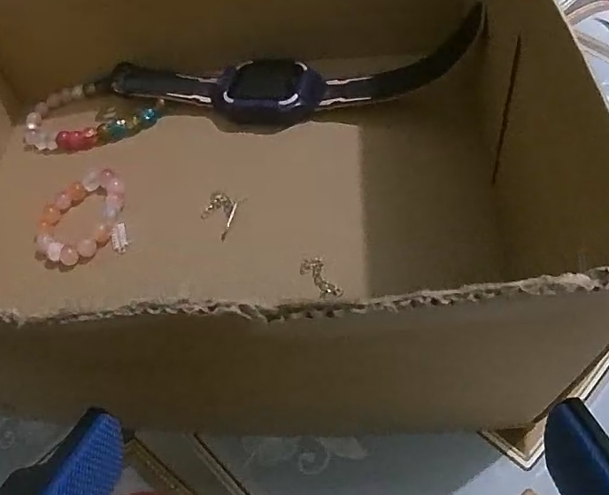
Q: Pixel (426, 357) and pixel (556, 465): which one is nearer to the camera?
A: pixel (556, 465)
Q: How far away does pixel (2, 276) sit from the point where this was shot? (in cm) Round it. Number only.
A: 26
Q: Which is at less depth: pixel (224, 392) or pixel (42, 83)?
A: pixel (224, 392)
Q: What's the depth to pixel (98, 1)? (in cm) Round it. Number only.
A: 27
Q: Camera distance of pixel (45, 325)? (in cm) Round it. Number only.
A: 11
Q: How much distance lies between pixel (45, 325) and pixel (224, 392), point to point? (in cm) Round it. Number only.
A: 6
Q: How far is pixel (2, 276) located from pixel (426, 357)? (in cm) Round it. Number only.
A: 23
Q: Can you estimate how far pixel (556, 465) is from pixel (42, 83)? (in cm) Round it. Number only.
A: 35
